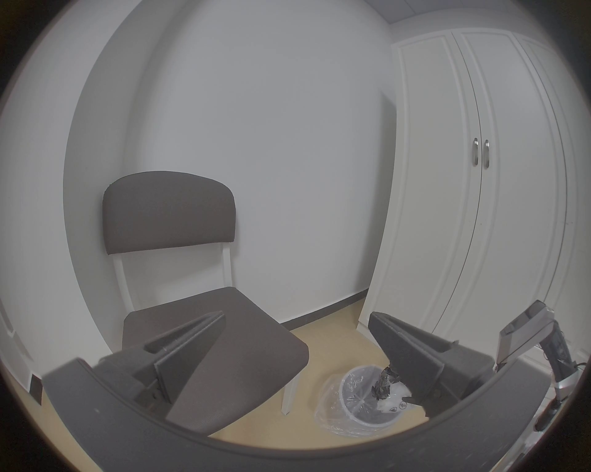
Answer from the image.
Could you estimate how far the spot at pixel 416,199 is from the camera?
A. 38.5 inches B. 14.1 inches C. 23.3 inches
C.
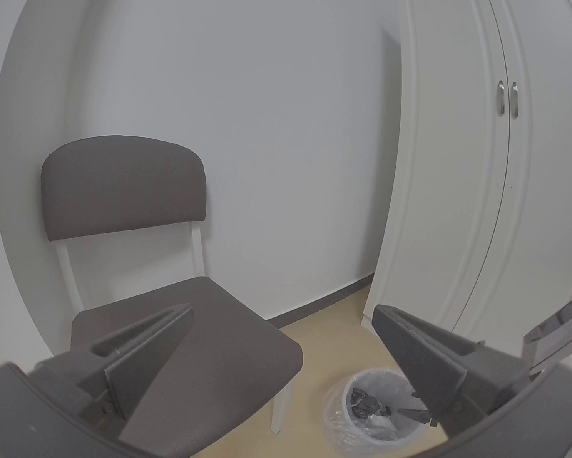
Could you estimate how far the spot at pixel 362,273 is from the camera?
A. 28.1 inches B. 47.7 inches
B.
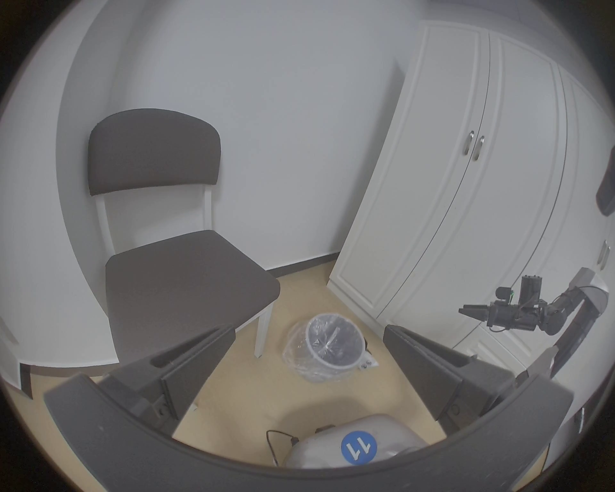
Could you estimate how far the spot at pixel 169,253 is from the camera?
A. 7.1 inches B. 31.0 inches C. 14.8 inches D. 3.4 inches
C.
